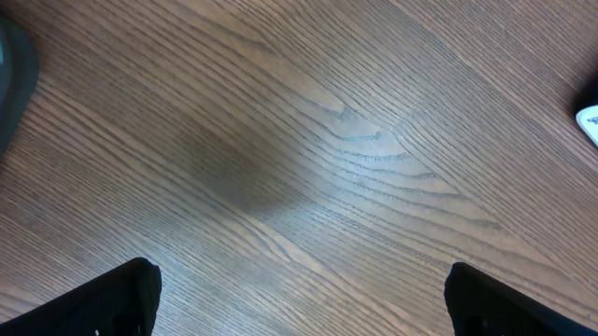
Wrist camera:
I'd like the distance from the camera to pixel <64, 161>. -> 24.2 cm
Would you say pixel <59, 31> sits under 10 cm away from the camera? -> nope
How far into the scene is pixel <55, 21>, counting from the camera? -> 22.8 cm
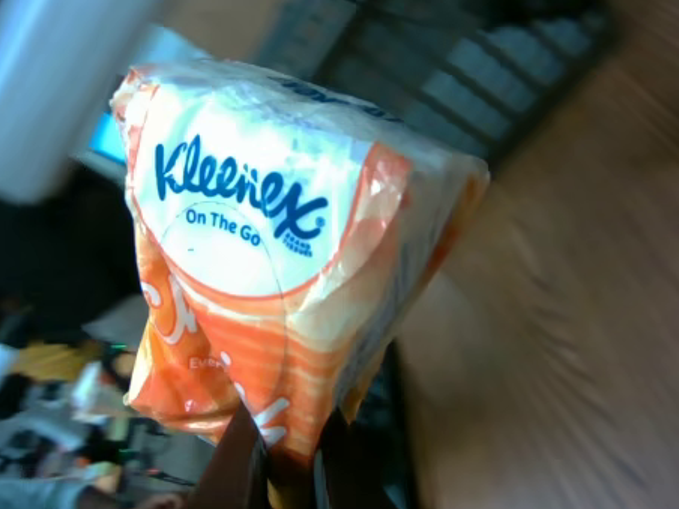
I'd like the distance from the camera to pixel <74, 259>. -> 26.9 cm
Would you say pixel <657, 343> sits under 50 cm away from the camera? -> yep
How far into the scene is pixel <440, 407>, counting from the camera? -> 50.3 cm
